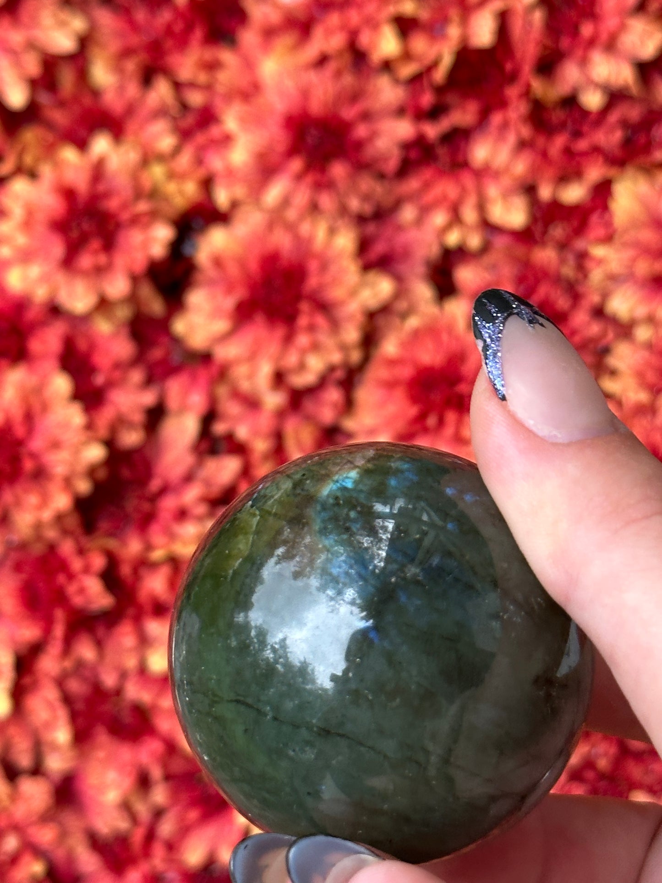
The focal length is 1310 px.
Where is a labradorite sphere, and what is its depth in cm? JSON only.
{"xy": [375, 654], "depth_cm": 17.1}
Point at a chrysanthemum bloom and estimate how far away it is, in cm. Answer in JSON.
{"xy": [280, 301], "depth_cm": 26.1}
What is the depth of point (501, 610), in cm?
17.5
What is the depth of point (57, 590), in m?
0.260
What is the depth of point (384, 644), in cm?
17.1
